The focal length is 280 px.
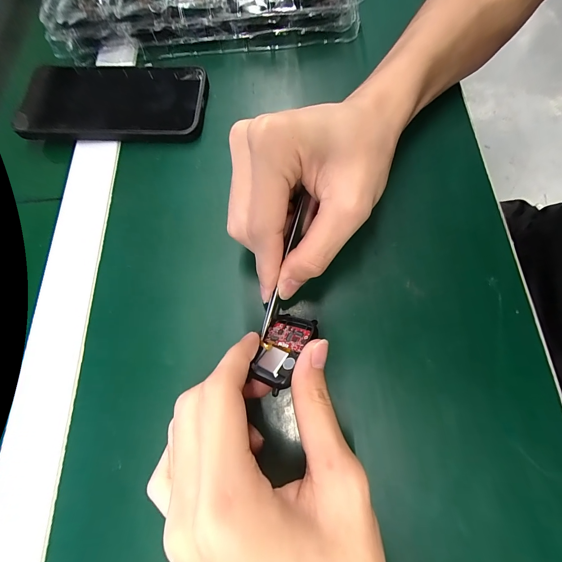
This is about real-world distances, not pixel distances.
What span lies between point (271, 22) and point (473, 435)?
36.0 cm

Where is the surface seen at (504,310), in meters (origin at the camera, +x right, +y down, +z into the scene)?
(0.146, 0.019, 0.186)

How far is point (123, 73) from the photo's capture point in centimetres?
26.5

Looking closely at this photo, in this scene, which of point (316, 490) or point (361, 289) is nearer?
point (316, 490)

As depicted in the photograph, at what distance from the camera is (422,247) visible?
0.663ft

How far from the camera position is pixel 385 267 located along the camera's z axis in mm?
201

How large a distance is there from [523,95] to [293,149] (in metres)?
1.523

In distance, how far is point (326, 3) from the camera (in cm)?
24.6

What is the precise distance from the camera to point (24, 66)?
0.284m

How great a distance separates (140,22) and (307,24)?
152mm

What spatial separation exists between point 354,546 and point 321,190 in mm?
159

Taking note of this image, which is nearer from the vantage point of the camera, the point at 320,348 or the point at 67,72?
the point at 320,348

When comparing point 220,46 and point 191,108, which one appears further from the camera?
point 220,46

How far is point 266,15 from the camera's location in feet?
0.805

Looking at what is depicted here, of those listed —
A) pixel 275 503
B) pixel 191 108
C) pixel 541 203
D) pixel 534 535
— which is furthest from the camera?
pixel 541 203

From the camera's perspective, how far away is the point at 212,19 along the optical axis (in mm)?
254

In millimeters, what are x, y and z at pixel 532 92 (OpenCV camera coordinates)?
(997, -745, 1117)

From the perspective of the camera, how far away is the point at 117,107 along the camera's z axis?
0.807 feet

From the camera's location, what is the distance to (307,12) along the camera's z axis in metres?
0.247

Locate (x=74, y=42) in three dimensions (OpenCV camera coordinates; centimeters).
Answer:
(-19.7, -22.6, 26.7)

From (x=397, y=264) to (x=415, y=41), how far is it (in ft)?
0.505

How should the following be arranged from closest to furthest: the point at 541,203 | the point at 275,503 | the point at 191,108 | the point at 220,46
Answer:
1. the point at 275,503
2. the point at 191,108
3. the point at 220,46
4. the point at 541,203

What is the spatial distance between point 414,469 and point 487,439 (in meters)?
0.045
